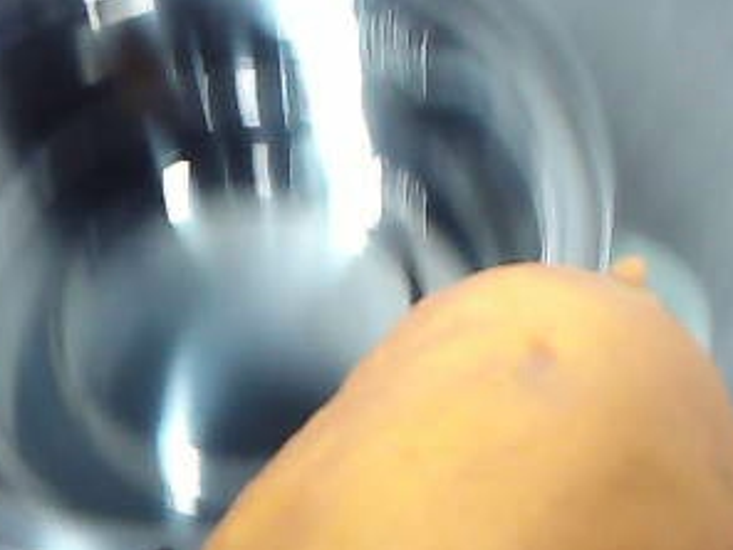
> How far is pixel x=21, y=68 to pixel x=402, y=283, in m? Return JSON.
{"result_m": 0.149}
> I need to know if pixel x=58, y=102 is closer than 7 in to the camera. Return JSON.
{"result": false}
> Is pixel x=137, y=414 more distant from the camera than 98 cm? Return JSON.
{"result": false}
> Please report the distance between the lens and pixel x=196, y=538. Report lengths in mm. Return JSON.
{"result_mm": 335}
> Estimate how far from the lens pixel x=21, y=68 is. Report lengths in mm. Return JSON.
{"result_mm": 382}
